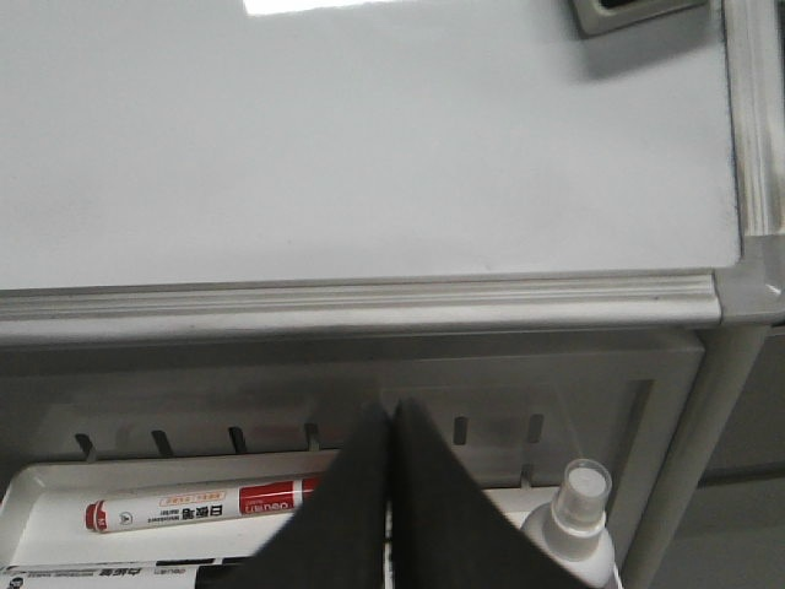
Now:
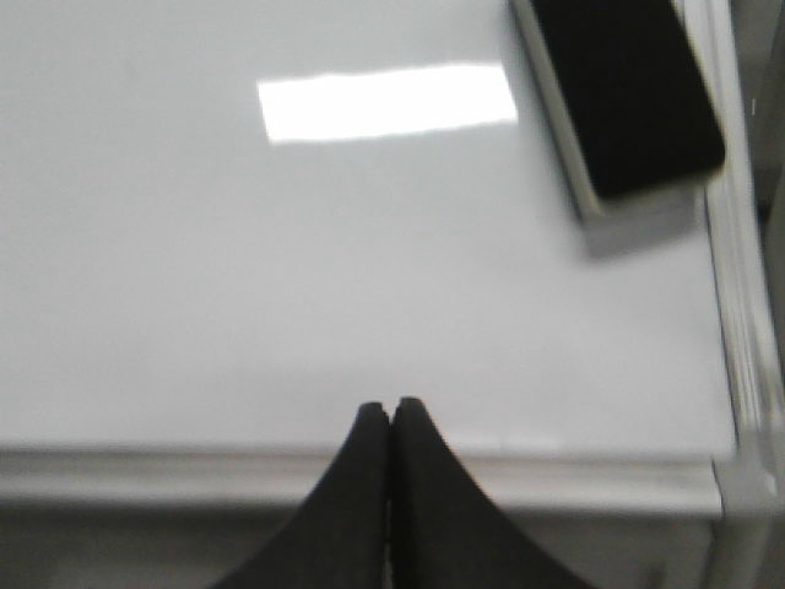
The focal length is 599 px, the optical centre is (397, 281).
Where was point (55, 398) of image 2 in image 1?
[4, 252]
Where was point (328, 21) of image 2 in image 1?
out of view
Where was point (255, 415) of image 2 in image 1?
[225, 262]
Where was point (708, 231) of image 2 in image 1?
[726, 34]
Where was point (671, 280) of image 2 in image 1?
[682, 93]
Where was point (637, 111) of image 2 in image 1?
out of view
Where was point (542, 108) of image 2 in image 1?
out of view
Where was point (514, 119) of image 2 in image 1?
out of view
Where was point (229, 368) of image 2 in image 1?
[192, 213]
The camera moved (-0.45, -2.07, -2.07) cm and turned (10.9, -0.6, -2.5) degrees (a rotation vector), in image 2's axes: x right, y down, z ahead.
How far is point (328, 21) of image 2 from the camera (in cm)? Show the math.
In image 1: out of view, so can't triangulate
Depth ≈ 27.5 cm
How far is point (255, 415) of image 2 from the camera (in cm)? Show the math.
In image 1: (225, 262)
Lens distortion: small
Without the rotation = (225, 262) rotated by (-10.9, 0.6, 2.5) degrees = (228, 369)
Shift in y = 369 - 415 = -46 px
Pixels from centre = 369 - 281 = 88 px
Depth = (focal length × move down - pixels from centre × move ahead) / shift = (599 × (-2.07) - 88 × (-2.07)) / (-46) = (-1239.93 - (-182.16)) / (-46) = -1057.77 / (-46) = 23.0 cm
